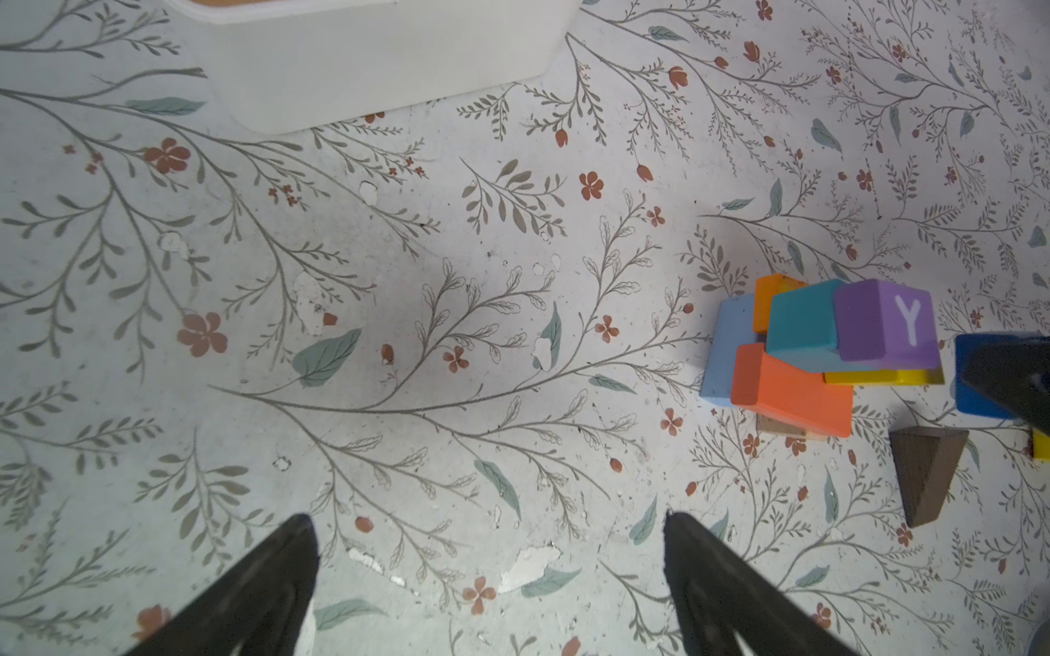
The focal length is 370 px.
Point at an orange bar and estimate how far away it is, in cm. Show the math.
Position in the image: (789, 394)
Edge pixels: (734, 369), (851, 410)
Span in pixels = √((851 − 734)² + (410 − 369)²) = 124 px
True span ≈ 6.2 cm
Depth = focal length × true span / span in pixels = 370 × 6.2 / 124 = 18.5 cm
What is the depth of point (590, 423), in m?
0.197
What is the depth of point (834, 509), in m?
0.233
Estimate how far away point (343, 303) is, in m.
0.173
